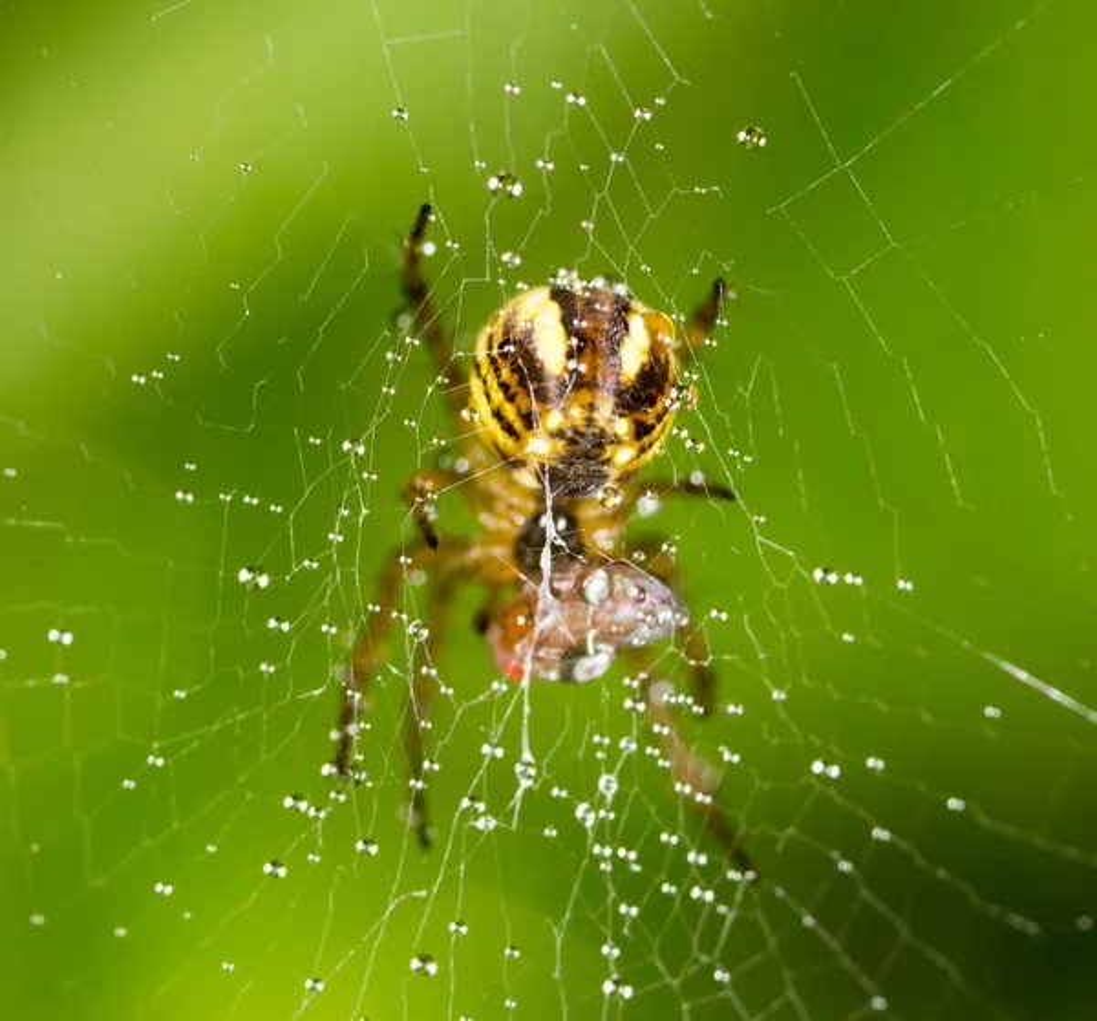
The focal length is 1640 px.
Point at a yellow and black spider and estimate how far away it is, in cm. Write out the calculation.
Location: (549, 513)
Edge pixels: (428, 842), (560, 282)
Span in the image = √((560 - 428)² + (842 - 282)²) = 575 px
Real span ≈ 1.0 cm
Distance from the camera = focal length · real span / span in the image = 1640 · 1.0 / 575 = 2.9 cm
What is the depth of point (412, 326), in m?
0.029
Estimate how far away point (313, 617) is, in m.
0.030
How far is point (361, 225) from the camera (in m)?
0.029
